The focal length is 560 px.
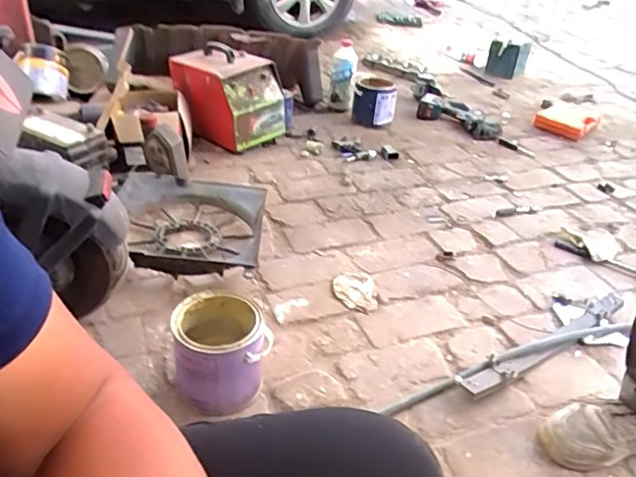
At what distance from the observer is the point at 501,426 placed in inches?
40.04

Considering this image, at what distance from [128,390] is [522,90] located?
2.633 meters

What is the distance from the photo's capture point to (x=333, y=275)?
1338 millimetres

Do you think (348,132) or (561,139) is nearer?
(348,132)

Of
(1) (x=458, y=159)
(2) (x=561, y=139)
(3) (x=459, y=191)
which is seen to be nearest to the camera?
(3) (x=459, y=191)

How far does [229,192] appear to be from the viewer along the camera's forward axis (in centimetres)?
149.6

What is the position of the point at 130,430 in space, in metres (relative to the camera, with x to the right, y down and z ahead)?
(-0.120, 0.123, 0.355)

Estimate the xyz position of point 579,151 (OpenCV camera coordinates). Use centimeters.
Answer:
(99.0, -32.9, 210.4)

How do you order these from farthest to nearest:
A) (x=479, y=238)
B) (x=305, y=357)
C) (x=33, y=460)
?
(x=479, y=238)
(x=305, y=357)
(x=33, y=460)

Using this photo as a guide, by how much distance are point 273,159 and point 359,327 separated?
77.0 centimetres

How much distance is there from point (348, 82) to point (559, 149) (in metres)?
0.851

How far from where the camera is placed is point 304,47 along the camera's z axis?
1.978m

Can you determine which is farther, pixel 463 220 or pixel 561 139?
pixel 561 139

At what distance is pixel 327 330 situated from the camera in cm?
119.2

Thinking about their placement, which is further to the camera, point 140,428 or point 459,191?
point 459,191

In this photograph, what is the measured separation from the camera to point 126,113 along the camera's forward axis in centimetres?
161.4

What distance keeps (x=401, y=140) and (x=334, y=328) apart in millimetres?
1041

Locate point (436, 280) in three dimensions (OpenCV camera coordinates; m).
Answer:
(0.293, 0.103, 1.377)

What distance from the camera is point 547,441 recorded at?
3.203ft

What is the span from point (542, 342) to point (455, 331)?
0.185 meters

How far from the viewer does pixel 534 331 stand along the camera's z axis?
1250 millimetres

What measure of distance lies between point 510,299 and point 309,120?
1093 mm

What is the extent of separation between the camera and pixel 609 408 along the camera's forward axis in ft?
3.207
